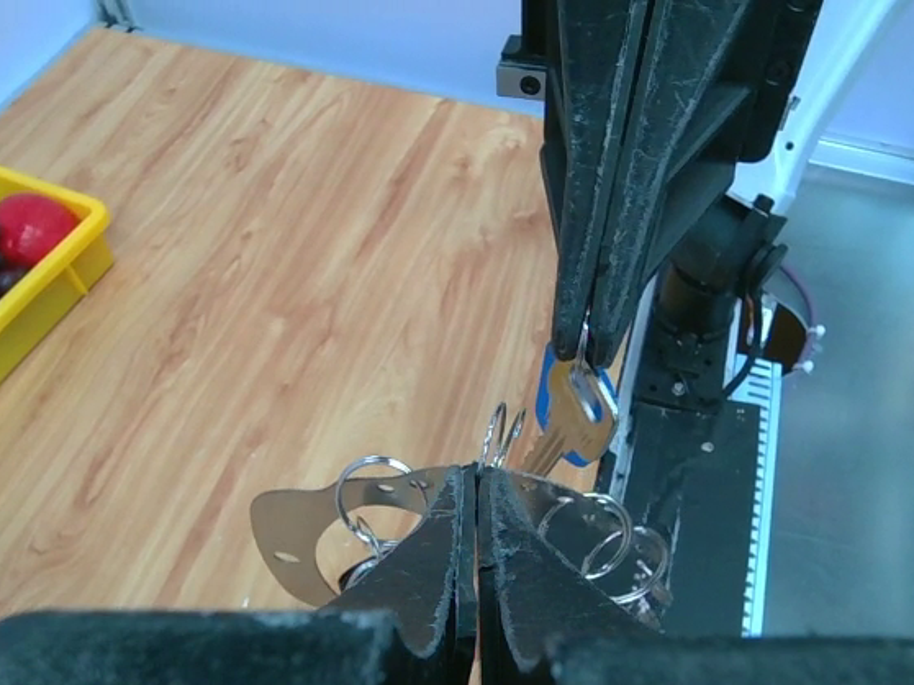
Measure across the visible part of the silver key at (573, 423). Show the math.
Physical size ≈ 1.5 cm
Endpoints: (548, 417), (611, 434)
Size in pixels = sqrt((611 - 548)^2 + (434 - 417)^2) = 65 px
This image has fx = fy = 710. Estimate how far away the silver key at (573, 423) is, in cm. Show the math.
Distance from the camera = focal length * physical size / size in pixels = 710 * 1.5 / 65 = 16.4 cm
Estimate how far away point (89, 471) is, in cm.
53.3
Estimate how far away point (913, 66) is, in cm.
68.3
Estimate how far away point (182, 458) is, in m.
0.54
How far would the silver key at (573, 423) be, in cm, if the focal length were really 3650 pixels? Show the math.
Distance from the camera = focal length * physical size / size in pixels = 3650 * 1.5 / 65 = 84.2 cm
